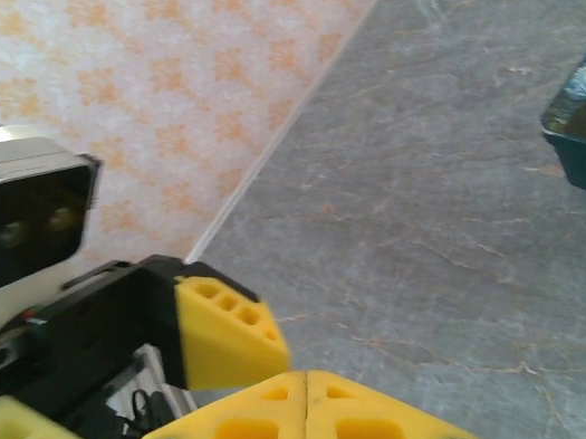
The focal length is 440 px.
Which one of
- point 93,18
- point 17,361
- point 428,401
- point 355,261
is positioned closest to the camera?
point 17,361

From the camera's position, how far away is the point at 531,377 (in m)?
0.292

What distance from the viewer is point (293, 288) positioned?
486 millimetres

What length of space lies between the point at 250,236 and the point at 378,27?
1.143ft

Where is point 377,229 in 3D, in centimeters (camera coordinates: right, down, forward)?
(8.7, 1.0, 44.6)

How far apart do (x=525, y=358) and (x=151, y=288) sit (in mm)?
258

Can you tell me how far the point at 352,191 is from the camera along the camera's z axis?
1.633 ft

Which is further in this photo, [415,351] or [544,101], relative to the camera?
[544,101]

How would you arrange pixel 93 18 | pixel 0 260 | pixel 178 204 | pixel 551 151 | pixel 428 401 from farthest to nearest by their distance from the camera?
pixel 178 204 → pixel 93 18 → pixel 551 151 → pixel 428 401 → pixel 0 260

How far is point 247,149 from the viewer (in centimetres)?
73.3

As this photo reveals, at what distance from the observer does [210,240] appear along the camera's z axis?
2.113ft

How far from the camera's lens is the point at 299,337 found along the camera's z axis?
446 mm

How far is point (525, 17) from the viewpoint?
0.449m

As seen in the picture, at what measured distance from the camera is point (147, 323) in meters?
0.215

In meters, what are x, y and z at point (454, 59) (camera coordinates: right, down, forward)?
(0.184, -0.181, 0.489)

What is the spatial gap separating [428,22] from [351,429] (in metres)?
0.584

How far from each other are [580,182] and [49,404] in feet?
1.186

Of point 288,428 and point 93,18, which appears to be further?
point 93,18

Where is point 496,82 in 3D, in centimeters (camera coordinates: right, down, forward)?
(20.6, -13.9, 43.5)

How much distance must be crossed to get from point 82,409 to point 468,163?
1.206 feet

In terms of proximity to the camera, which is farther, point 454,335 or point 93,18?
point 93,18

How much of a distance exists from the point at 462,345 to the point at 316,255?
19.5cm

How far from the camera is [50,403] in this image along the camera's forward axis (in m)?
0.170
